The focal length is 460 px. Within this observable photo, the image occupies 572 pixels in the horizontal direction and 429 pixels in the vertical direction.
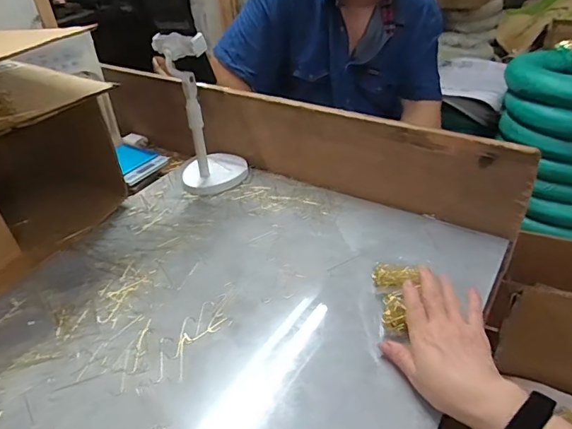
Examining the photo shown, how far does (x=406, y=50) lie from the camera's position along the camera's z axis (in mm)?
1231

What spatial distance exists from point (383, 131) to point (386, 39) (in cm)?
65.0

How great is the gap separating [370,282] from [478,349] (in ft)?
0.574

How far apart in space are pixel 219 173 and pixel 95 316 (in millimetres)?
360

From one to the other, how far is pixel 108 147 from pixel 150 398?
445 millimetres

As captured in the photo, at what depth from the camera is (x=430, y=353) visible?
45.4 cm

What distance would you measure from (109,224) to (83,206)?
0.090 m

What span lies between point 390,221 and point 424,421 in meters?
0.336

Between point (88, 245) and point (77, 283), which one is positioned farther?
point (88, 245)

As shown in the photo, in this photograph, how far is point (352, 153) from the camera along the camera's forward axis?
2.454 ft

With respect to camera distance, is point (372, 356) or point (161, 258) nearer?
point (372, 356)

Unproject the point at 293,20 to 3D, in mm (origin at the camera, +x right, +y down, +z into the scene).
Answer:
(19, -508, 1201)

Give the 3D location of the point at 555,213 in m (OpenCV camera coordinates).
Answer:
(0.971, -0.005, 1.643)

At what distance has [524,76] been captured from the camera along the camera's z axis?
5.319ft

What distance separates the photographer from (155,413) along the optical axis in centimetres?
47.6

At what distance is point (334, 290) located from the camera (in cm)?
60.7

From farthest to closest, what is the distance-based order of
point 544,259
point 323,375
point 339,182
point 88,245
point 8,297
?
1. point 544,259
2. point 339,182
3. point 88,245
4. point 8,297
5. point 323,375

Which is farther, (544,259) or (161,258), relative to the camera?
(544,259)

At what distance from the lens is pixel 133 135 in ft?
3.480

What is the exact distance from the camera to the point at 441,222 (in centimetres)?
71.0

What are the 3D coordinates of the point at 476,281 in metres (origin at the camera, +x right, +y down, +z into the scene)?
(0.258, 0.091, 0.619)

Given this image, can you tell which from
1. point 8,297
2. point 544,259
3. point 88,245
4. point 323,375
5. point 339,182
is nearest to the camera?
point 323,375

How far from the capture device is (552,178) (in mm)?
1555
